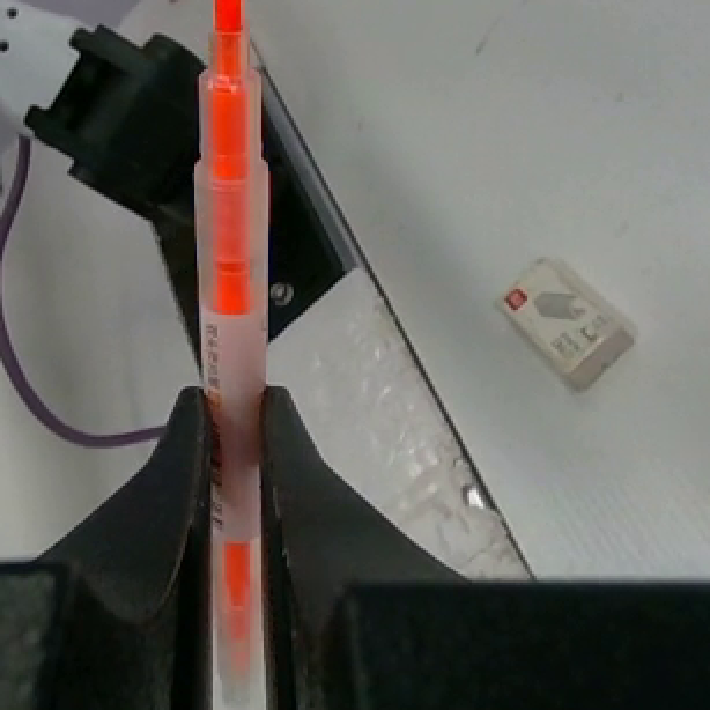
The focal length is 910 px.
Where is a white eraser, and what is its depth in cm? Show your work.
Location: (551, 304)
Opposite edges: (521, 276), (609, 364)
Size in pixels = √((609 - 521)² + (364 - 276)²) = 124 px
True size ≈ 5.4 cm
Distance = focal length × true size / size in pixels = 910 × 5.4 / 124 = 39.6 cm
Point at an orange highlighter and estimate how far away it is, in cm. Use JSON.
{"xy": [234, 169], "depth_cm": 11.7}
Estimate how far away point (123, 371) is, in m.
0.597
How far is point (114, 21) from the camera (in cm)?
77.9
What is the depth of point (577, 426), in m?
0.373
